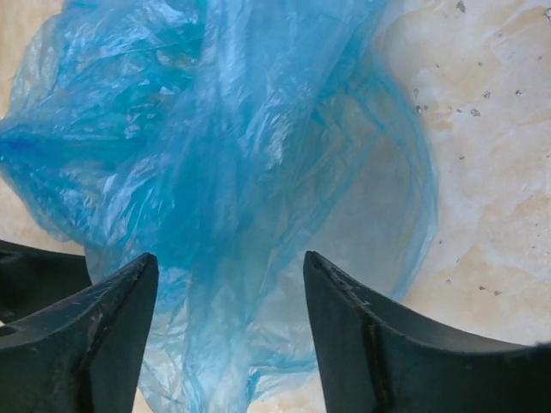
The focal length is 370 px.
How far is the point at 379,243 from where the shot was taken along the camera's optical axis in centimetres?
17.8

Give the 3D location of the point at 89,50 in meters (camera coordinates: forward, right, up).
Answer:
(0.182, -0.095, 0.080)

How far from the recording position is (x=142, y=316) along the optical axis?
0.122 m

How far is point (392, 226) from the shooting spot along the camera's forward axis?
0.575 feet

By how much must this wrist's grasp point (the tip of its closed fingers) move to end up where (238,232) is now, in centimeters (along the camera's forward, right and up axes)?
(0.8, 0.2, 1.0)

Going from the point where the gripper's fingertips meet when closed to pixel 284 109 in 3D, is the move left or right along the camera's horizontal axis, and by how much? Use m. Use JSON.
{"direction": "right", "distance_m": 0.021}

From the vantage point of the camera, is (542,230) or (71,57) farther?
(71,57)

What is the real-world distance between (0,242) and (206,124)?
0.527ft

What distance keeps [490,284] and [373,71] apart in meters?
0.104

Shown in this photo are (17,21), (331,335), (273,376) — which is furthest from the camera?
(17,21)

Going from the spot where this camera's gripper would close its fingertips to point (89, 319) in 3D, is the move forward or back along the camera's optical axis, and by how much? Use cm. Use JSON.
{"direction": "back", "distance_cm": 6.8}

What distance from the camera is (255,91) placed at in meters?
0.147

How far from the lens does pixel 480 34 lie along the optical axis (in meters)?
0.155

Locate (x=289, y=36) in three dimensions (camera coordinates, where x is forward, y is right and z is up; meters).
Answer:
(0.144, 0.005, 0.065)

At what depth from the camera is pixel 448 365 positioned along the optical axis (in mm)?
53

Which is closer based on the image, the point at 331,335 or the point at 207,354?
the point at 331,335

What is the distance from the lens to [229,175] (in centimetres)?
15.2

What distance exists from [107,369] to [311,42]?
0.425ft

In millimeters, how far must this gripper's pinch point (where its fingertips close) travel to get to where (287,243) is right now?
37

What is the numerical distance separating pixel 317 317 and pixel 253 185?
2.21 inches

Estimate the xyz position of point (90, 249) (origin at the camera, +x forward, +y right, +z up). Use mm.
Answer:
(179, -93, -22)

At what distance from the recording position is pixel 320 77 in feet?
0.480

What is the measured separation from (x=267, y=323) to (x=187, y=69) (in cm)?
12.8

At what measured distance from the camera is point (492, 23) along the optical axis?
153mm

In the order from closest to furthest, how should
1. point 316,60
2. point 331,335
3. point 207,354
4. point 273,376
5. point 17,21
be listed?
point 331,335, point 316,60, point 207,354, point 273,376, point 17,21

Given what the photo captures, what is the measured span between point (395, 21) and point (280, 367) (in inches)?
6.66

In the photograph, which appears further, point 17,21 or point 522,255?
point 17,21
